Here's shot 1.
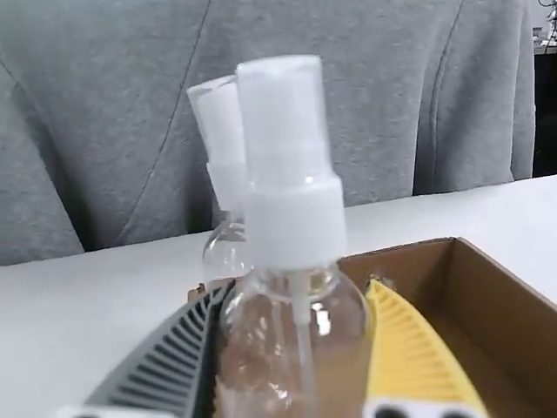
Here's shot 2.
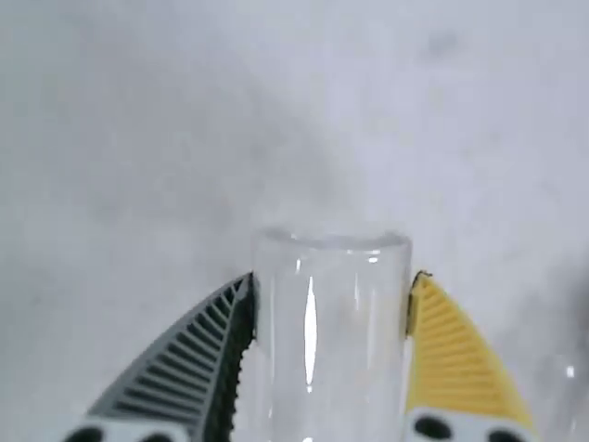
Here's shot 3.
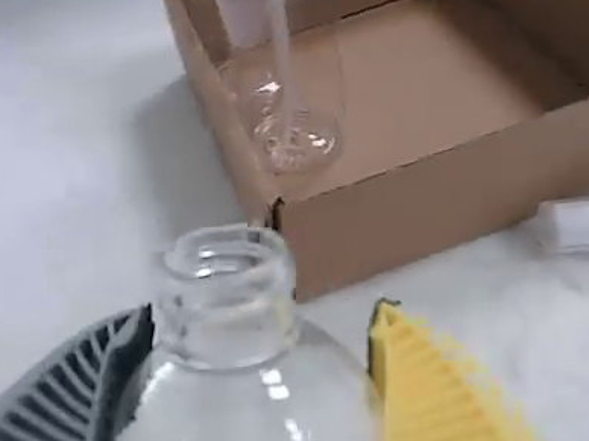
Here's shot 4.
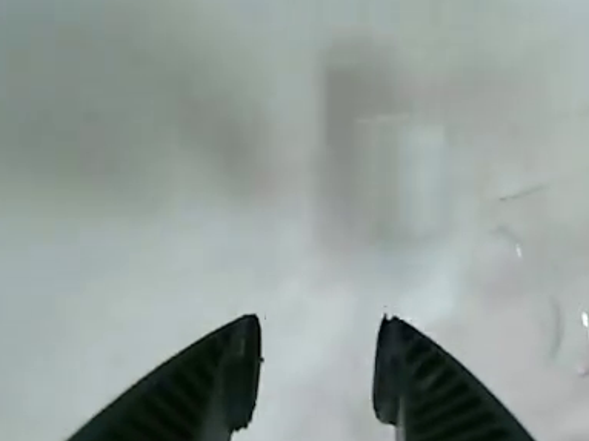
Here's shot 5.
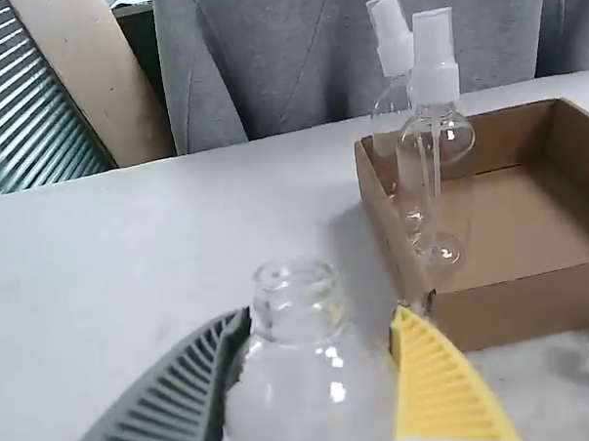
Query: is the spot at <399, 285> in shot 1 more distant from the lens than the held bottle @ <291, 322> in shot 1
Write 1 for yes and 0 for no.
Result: 1
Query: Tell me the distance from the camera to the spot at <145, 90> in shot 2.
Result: Close to 15.3 cm.
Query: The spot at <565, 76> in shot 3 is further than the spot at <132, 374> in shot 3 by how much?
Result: 22.9 cm behind.
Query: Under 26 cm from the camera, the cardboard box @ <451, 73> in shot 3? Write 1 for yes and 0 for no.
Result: 0
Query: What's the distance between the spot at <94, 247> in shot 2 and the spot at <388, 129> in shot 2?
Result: ~11.9 cm
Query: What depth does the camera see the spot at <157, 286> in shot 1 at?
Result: It's about 35.9 cm away.
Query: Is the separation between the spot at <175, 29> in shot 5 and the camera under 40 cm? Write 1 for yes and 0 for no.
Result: 0
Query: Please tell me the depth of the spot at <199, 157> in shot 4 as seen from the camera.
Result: About 14.5 cm from the camera.
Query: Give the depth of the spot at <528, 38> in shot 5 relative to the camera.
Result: Its depth is about 51.8 cm.
